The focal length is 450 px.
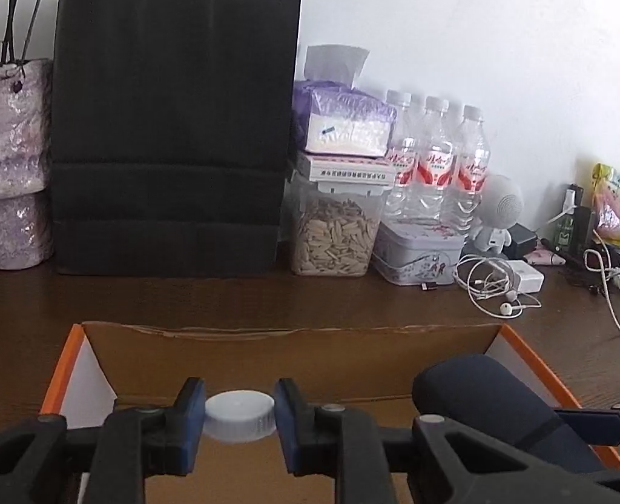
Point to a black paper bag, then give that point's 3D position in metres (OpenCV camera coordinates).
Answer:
[172,128], at (-0.138, -0.128, 0.439)

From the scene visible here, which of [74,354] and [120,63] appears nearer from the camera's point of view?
[74,354]

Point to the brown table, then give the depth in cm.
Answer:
(14, 310), 37.9 cm

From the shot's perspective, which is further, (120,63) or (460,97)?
(460,97)

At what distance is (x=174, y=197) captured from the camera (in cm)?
46.4

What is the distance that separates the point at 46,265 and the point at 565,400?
539mm

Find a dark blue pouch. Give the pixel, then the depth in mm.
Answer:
[493, 407], 191 mm

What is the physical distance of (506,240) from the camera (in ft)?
2.26

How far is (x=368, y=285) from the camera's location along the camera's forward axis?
54.3 centimetres

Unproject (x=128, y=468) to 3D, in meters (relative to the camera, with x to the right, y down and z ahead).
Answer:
(-0.030, 0.037, 0.067)

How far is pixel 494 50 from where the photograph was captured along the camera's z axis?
601mm

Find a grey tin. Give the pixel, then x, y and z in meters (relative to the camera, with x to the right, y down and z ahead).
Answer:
(417, 252), at (0.132, 0.000, 0.543)

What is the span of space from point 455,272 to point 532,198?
283 mm

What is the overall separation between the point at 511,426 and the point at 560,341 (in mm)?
371

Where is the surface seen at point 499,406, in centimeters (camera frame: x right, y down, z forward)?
(9.1, 7.0, 19.1)

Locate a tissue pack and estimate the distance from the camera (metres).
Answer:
(341,122), 0.457 metres

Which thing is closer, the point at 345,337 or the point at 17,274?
the point at 345,337

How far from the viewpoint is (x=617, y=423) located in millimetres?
175

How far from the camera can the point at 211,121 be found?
1.456ft

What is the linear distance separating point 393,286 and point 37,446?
0.51 meters

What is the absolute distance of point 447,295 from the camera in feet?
1.79

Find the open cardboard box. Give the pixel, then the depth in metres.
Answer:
(293, 358), 0.314 metres

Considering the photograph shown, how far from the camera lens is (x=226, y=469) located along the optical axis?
0.26 metres
